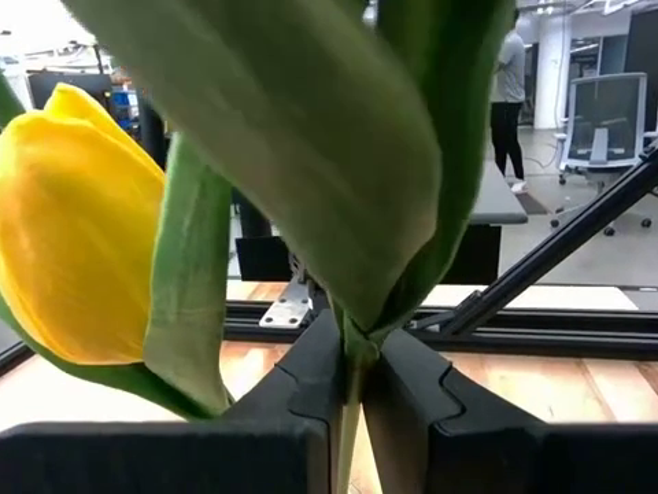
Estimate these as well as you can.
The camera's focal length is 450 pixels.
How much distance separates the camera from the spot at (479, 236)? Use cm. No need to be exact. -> 76 centimeters.
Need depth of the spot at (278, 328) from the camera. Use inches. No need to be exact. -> 20 inches or so.
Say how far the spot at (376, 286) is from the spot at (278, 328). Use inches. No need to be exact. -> Straight line: 18 inches.
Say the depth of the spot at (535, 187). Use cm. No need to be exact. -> About 372 centimeters from the camera.
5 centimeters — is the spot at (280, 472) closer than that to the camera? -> yes
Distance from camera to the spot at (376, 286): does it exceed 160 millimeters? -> no
